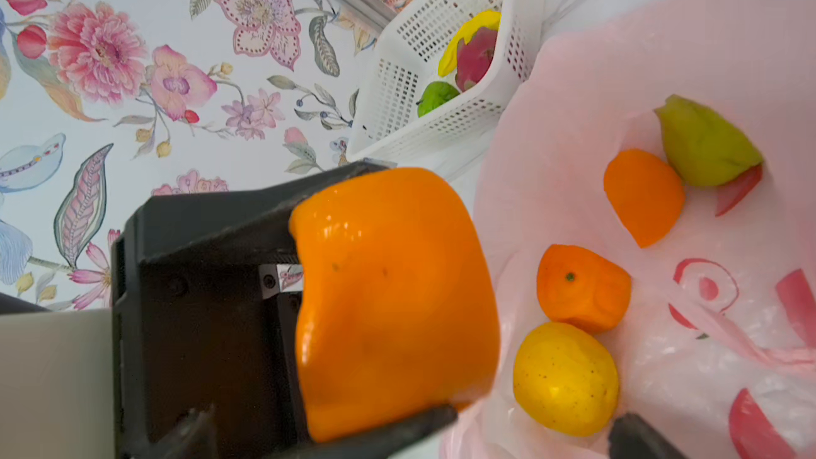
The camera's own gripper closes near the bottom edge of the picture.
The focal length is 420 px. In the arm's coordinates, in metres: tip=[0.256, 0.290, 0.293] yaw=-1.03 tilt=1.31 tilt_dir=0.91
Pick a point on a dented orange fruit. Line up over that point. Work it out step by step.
Dented orange fruit: at (394, 297)
Spot straight below the gripper: (411, 442)
Error right in the picture: about 0.014 m, after correcting for the viewing angle (in raw pixels, the point is left of the landing spot)
Error up in the picture: about 0.023 m
Picture right, in the arm's axes = (cos(yaw), sin(yaw)) = (cos(-1.03), sin(-1.03)) = (0.515, -0.857)
Picture up, in the arm's axes = (-sin(yaw), cos(yaw)) = (0.857, 0.515)
Move = error right * picture right + error up * picture up = 0.014 * (0.515, -0.857) + 0.023 * (0.857, 0.515) = (0.027, 0.000) m
New position = tip + move = (0.256, 0.290) + (0.027, 0.000) = (0.283, 0.290) m
Length of the move = sqrt(0.027^2 + 0.000^2) = 0.027 m
Already lined up (within 0.02 m)? 0.027 >= 0.02, so no
